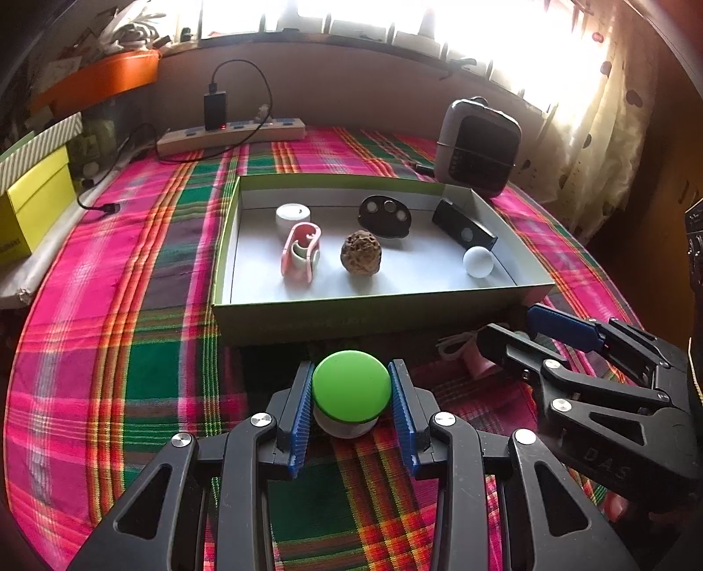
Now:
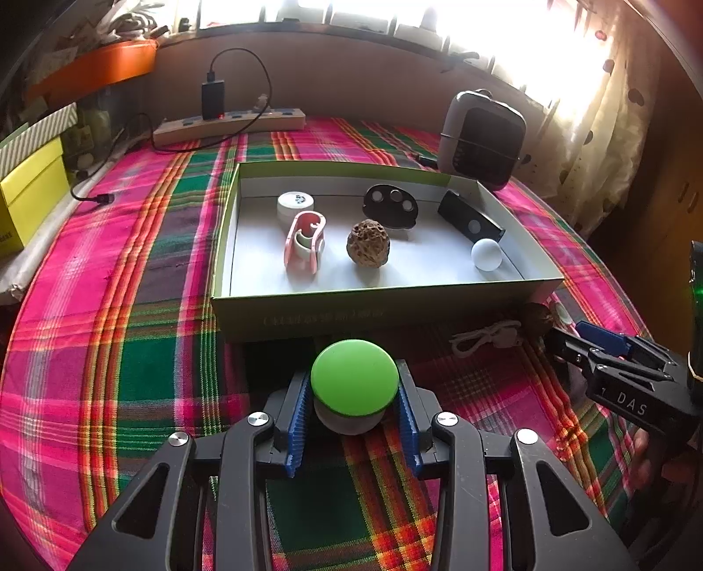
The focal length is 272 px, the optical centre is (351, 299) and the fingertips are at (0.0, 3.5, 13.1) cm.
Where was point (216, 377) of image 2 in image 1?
[217, 378]
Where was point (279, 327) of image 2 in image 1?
[275, 333]
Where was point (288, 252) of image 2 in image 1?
[284, 262]
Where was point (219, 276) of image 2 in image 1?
[220, 284]
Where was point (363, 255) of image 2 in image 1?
[355, 265]
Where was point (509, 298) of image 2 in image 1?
[501, 303]
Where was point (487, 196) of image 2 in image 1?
[481, 205]
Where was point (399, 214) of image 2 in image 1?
[392, 224]
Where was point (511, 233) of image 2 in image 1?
[504, 240]
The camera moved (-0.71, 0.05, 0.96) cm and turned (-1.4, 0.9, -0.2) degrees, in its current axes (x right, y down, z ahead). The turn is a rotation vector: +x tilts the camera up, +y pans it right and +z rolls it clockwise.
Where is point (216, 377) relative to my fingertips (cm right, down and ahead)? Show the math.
In image 1: (217, 378)
Lens distortion: too large to triangulate
Estimated depth ≈ 11.7 cm
Right of the camera ≈ -6.6 cm
Down from the camera ≈ 3.8 cm
From the fingertips = (right, down, depth) - fingertips = (-6.6, 3.8, 11.7) - (0.0, 3.5, 13.1) = (-6.6, 0.3, -1.4) cm
Between the fingers? no
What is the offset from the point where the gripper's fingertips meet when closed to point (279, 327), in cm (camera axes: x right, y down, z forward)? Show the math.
In image 1: (275, 333)
Lens distortion: small
With the camera's turn undone = (275, 333) rotated by (1.4, -0.9, 0.2) degrees = (270, 326)
Parallax in x = 270 - 279 = -9 px, too small to triangulate
Estimated depth ≈ 12.5 cm
Right of the camera = (x - centre x) · depth / focal length = (279 - 351) · 12.5 / 272 = -3.3 cm
Down from the camera = (y - centre y) · depth / focal length = (327 - 299) · 12.5 / 272 = 1.3 cm
From the fingertips = (right, down, depth) - fingertips = (-3.3, 1.3, 12.5) - (0.0, 3.5, 13.1) = (-3.3, -2.2, -0.6) cm
Between the fingers? no
